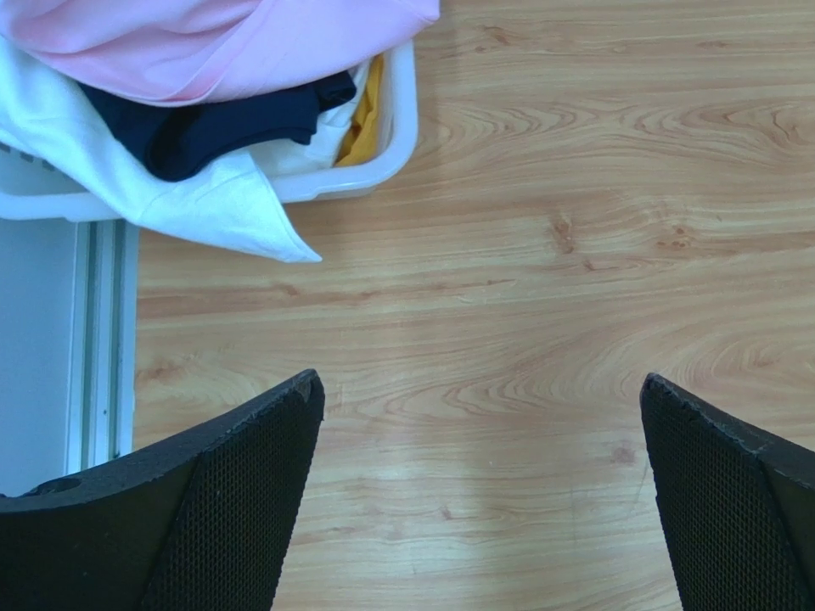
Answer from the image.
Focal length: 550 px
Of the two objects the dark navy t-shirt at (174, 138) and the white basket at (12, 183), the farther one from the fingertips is the white basket.
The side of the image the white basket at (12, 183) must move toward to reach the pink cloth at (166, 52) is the right.
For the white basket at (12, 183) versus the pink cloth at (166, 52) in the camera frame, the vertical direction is down.
